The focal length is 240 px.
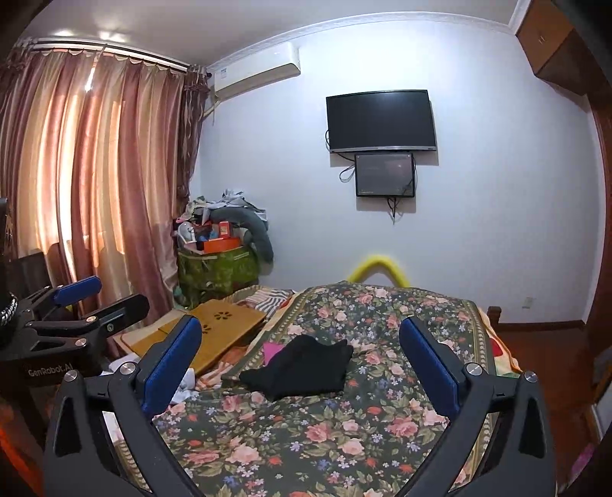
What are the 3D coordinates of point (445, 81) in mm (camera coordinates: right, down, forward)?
(1030, -1205, 1072)

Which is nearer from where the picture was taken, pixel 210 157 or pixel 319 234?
pixel 319 234

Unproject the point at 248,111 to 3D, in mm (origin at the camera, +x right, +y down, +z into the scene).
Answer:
(-445, -1255, 1783)

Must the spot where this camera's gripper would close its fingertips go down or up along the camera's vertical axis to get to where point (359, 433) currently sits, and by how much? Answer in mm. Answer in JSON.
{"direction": "down", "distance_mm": 293}

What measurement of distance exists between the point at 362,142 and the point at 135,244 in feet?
5.77

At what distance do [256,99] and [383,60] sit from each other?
3.672 feet

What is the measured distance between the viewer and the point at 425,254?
4.755 ft

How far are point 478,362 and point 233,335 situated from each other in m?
0.81

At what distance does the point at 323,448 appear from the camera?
0.941ft

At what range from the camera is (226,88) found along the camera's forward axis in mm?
1718

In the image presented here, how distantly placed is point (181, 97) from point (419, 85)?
2.08 m

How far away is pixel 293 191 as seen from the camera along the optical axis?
1.77 m

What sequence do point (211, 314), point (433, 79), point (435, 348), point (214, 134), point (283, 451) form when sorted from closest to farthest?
point (435, 348) < point (283, 451) < point (211, 314) < point (433, 79) < point (214, 134)

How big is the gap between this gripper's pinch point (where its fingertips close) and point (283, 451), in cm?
31.1

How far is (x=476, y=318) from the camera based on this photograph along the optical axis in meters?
0.61

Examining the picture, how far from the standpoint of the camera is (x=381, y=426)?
351 millimetres

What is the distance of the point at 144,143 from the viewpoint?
58.28 inches

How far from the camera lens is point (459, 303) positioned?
74.5cm

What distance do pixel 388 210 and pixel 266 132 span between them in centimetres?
115.5

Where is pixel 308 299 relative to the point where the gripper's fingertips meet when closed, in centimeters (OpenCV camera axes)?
(4.1, 14.7, 82.2)

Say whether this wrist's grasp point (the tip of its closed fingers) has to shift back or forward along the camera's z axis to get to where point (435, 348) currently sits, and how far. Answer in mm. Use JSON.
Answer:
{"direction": "back", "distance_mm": 51}

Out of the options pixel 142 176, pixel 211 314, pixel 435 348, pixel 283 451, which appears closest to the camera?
pixel 435 348

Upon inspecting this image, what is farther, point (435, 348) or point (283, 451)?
point (283, 451)

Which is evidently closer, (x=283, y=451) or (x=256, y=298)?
(x=283, y=451)

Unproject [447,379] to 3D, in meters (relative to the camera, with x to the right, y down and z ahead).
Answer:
(0.053, 0.044, 0.062)

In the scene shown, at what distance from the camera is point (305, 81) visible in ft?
4.95

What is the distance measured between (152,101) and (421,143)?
217.0 cm
